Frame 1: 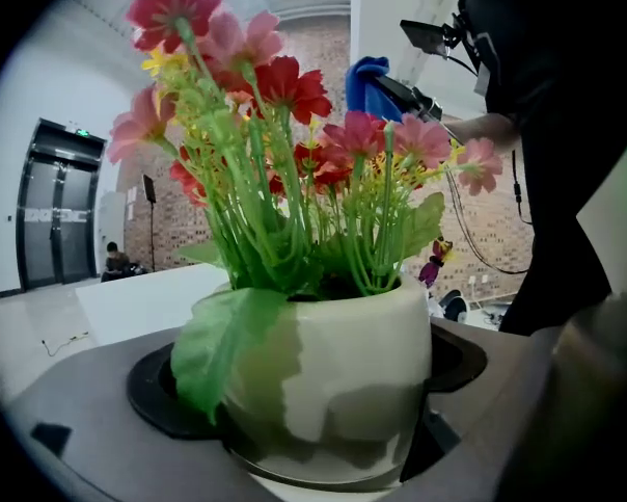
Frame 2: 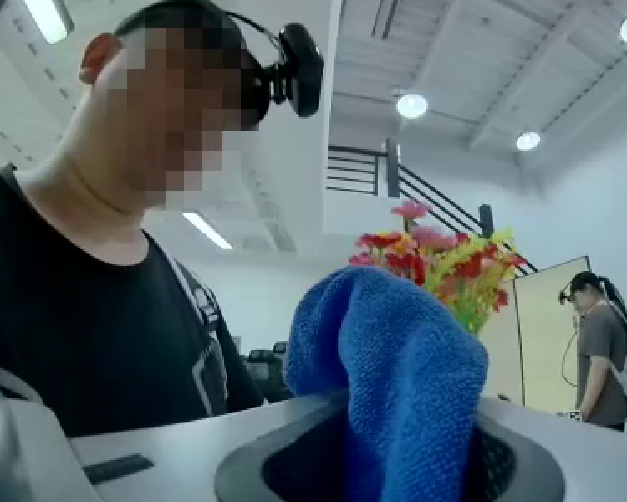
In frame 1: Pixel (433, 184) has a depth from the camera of 1.34 metres.
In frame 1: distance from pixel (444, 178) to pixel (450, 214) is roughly 0.40 metres
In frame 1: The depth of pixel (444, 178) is 1.31 metres.
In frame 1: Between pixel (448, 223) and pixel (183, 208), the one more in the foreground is pixel (448, 223).
